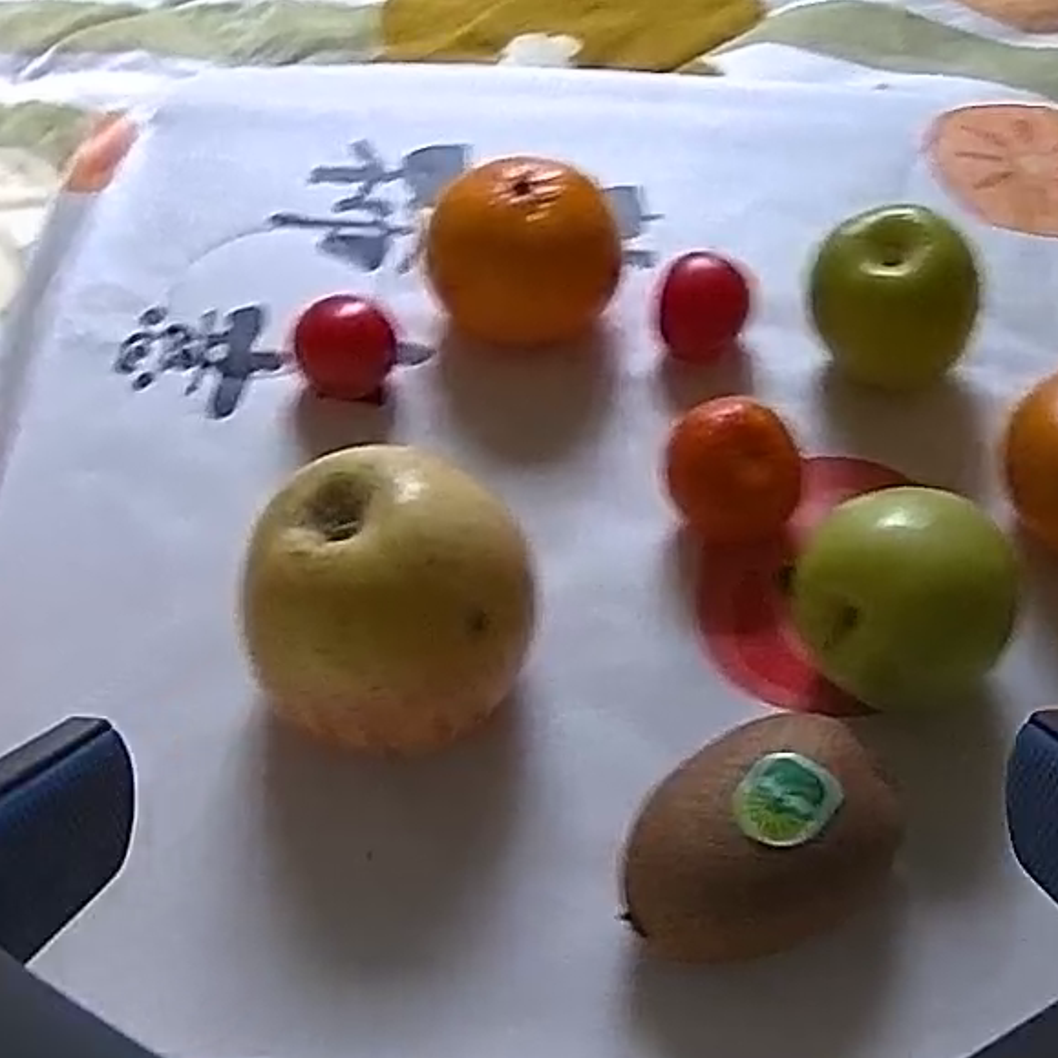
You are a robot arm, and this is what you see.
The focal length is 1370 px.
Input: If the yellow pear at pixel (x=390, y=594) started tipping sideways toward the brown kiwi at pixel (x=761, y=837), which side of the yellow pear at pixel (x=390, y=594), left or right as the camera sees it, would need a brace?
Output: right
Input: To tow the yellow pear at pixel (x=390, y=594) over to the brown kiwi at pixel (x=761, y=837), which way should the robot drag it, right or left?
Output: right
